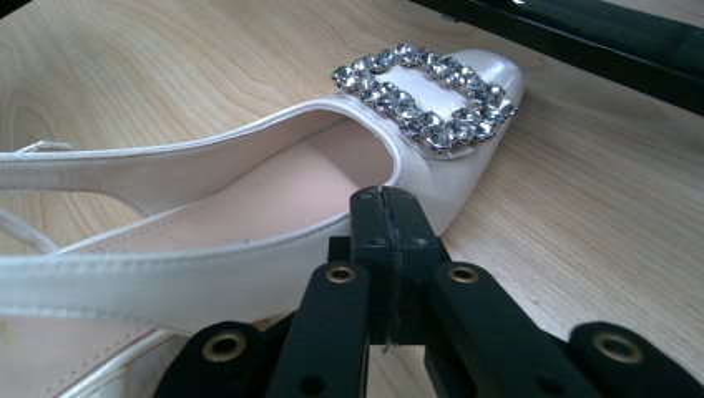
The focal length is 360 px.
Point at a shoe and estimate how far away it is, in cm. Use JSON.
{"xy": [238, 194], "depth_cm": 16.4}
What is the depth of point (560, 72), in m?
0.160
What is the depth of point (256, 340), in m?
0.059
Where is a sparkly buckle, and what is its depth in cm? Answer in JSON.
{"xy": [445, 136], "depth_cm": 10.6}
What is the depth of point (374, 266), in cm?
7.8
